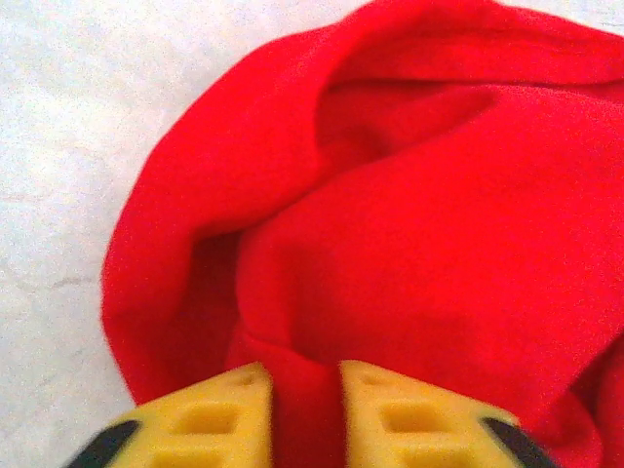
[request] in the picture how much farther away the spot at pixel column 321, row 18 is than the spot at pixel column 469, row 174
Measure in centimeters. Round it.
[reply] It's 2 centimetres farther away.
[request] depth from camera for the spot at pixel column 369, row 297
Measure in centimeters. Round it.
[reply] Roughly 10 centimetres.
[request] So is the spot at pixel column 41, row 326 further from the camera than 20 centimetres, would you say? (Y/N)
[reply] N.
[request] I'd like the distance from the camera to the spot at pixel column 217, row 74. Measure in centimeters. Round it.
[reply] The camera is 13 centimetres from the spot at pixel column 217, row 74.
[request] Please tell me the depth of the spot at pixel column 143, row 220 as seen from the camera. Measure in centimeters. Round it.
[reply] Around 10 centimetres.
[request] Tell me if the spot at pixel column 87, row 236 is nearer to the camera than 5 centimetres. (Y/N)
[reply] N.
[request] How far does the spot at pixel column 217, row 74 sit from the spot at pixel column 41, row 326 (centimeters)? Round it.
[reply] About 10 centimetres apart.
